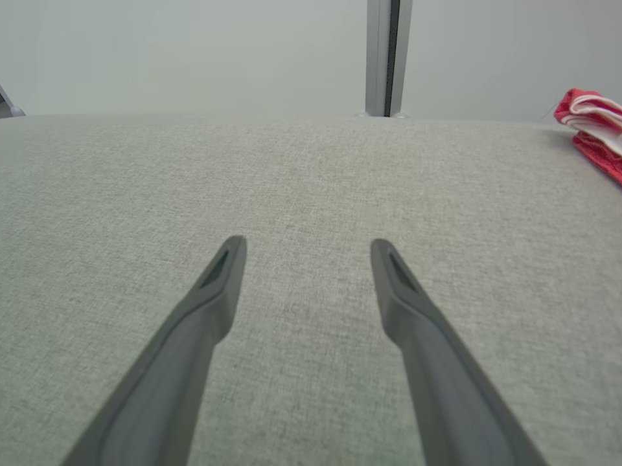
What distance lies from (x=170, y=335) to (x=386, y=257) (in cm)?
6.2

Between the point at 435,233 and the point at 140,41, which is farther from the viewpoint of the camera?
the point at 140,41

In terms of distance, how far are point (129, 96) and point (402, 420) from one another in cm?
84.7

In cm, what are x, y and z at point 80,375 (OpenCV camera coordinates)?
(-9.7, 6.0, 13.1)

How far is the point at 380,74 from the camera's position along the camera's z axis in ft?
1.78

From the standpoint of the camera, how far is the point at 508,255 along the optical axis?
15.8 cm

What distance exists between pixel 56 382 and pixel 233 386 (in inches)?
3.02

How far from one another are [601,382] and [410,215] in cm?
11.0

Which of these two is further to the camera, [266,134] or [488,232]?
[266,134]

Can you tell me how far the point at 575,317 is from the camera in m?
0.13

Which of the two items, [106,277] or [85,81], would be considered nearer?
[106,277]

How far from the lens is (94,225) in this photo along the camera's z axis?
204 mm

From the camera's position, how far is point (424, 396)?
2.69 inches

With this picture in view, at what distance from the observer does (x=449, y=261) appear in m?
0.16

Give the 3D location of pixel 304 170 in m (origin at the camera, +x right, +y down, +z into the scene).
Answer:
(-0.005, -0.047, 0.232)

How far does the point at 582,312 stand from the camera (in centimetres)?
13.2

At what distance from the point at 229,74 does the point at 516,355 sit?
2.159ft

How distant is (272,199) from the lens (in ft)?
0.69

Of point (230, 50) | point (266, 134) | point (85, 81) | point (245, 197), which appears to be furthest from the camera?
point (85, 81)

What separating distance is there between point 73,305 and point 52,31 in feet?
2.71

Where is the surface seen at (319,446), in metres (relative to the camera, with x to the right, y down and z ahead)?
(0.003, 0.072, 0.106)

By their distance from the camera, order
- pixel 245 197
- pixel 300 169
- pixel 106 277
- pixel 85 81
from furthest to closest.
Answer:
pixel 85 81
pixel 300 169
pixel 245 197
pixel 106 277

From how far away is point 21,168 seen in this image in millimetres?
284
